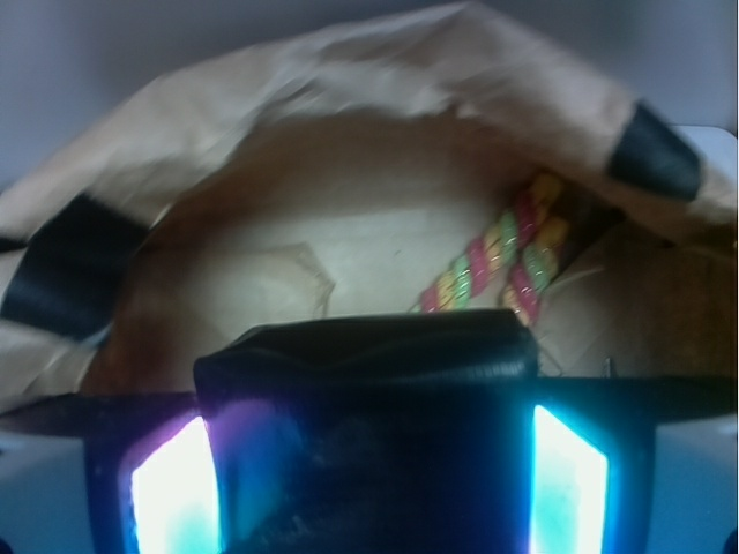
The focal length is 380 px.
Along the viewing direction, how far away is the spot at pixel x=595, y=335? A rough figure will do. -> approximately 18 cm
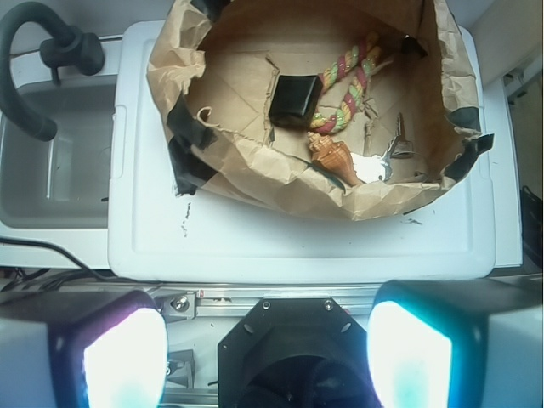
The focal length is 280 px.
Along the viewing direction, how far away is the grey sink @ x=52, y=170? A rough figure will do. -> approximately 30 cm
